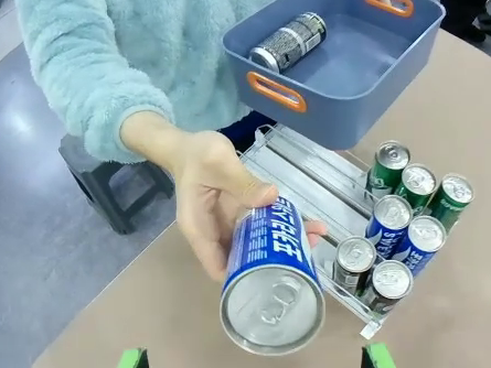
Input: Want the blue can at x=425, y=238 farther from the image centre? Push it from which side, left or right?
Output: left
Input: Is the blue bin at x=332, y=97 neither right of the centre nor in the exact middle of the photo?
Output: no
